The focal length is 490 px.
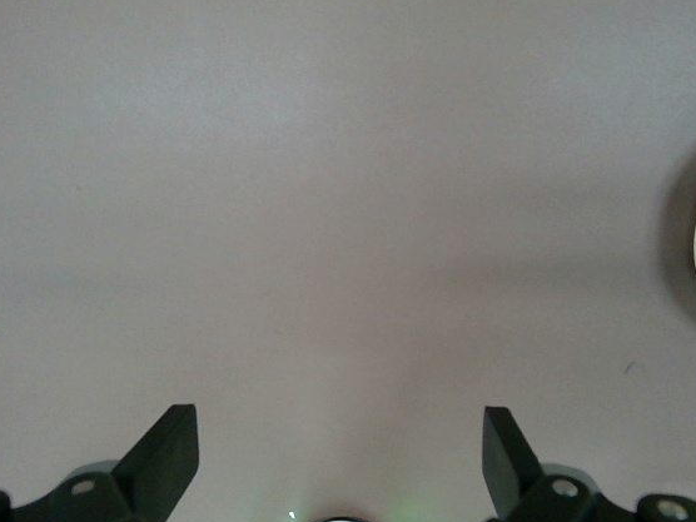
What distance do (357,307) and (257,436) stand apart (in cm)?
24.2

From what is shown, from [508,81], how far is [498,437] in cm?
50.8

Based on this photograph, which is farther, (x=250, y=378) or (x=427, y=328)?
(x=250, y=378)

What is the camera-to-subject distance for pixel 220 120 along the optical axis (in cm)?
58.7

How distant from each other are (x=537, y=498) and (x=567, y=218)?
1.766 feet

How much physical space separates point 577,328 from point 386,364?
25.3cm

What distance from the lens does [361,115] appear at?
56.9cm

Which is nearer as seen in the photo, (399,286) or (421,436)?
(399,286)

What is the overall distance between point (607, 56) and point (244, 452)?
69.2 cm

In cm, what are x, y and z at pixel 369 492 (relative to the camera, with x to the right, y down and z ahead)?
(3.2, 33.3, 69.9)

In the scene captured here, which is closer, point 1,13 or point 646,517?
point 646,517

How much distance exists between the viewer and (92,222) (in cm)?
63.5

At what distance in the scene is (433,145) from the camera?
57.0cm

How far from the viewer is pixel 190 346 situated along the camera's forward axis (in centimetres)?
66.6

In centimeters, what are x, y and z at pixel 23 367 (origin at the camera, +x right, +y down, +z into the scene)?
(-45.4, 14.9, 69.8)

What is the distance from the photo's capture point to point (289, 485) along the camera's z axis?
27.88 inches

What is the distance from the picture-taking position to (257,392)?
26.57 inches

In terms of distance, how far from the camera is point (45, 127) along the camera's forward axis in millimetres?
609

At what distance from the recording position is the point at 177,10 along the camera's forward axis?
56.1cm

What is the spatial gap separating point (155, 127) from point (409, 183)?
317mm

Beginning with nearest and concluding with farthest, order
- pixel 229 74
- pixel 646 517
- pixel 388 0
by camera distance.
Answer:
pixel 646 517
pixel 388 0
pixel 229 74

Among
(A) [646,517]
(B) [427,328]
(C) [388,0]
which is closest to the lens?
(A) [646,517]

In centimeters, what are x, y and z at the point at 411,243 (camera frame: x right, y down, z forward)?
(7.9, -2.2, 60.3)
